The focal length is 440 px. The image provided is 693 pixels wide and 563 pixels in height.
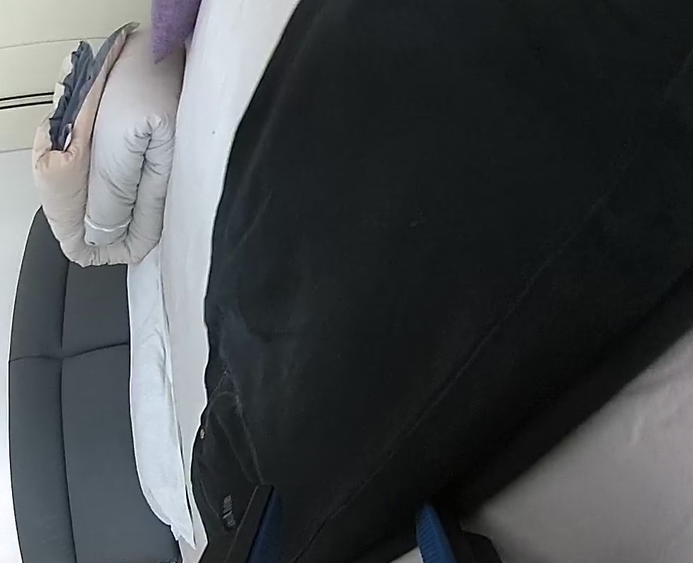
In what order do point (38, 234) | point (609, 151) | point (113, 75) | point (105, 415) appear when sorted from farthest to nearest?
point (38, 234) > point (105, 415) > point (113, 75) > point (609, 151)

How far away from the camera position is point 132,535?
1.178 metres

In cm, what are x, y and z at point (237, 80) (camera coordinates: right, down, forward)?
(-10.6, -20.6, 39.9)

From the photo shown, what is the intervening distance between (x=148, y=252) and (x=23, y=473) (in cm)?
100.2

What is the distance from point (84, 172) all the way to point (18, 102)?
226.9 centimetres

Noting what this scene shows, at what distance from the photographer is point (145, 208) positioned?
1335mm

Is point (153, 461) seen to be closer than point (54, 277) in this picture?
Yes

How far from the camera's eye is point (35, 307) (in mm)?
1794

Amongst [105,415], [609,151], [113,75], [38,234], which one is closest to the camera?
[609,151]

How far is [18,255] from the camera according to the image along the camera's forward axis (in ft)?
6.881

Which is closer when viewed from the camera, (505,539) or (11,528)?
(505,539)

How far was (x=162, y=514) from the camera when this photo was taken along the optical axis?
1.145 metres

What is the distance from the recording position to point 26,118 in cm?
250.7

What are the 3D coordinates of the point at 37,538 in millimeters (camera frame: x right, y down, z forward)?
(-1139, 841, 1085)

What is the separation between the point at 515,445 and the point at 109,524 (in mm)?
1608

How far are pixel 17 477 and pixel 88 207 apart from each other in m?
1.067

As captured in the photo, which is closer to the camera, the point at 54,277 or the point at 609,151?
the point at 609,151

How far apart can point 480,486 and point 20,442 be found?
1.911 meters

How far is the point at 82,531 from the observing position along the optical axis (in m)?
1.158

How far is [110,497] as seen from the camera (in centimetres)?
127.2

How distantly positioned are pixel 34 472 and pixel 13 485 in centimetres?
11.2

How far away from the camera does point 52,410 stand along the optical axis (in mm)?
1471

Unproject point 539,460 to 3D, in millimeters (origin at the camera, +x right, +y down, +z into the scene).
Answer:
(46, 40, 89)
